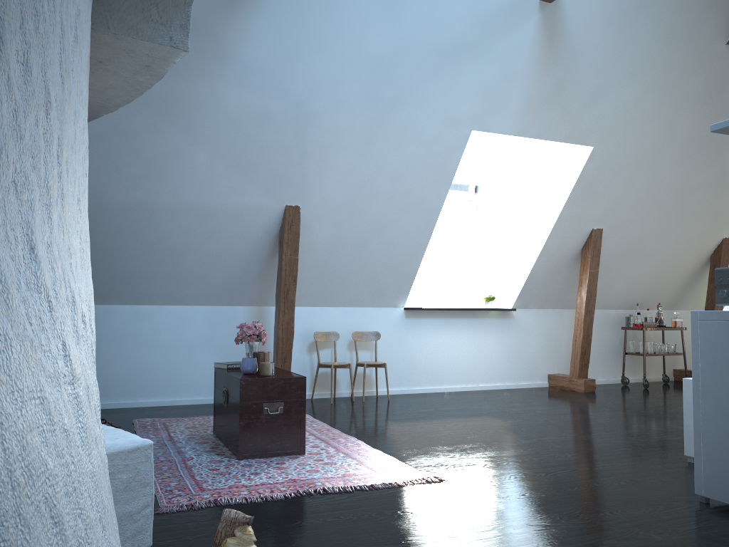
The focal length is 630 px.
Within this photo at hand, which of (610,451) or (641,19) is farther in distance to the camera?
(641,19)

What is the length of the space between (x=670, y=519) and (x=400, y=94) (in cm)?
384

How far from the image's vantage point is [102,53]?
1.15m

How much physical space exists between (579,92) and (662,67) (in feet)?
2.86

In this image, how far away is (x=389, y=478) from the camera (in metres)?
3.41

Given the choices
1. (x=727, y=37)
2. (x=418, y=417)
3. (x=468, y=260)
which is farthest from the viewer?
(x=468, y=260)

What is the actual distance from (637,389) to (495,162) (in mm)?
3191

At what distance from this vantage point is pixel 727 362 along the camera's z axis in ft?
9.57

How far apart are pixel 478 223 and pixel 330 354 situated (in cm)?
757

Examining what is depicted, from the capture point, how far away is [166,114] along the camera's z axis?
4910 millimetres

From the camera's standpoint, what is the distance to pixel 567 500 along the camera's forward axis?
10.0 ft

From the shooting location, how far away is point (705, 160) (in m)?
7.00

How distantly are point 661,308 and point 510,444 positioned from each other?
4.48 meters

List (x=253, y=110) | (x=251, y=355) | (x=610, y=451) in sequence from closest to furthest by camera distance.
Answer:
1. (x=610, y=451)
2. (x=251, y=355)
3. (x=253, y=110)

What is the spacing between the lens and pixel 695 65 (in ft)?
20.1

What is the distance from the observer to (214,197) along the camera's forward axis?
5.49 meters

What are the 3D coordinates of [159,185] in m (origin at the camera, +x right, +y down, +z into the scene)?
(-1.71, -0.73, 5.26)

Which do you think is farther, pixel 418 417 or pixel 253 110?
pixel 418 417

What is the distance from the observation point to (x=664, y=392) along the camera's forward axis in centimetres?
729

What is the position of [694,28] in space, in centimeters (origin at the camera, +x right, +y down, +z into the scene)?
(307, -228, 587)

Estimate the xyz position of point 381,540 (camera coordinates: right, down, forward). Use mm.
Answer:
(66, 1059, 2501)

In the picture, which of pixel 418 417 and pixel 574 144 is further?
pixel 574 144

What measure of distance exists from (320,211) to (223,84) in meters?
1.51
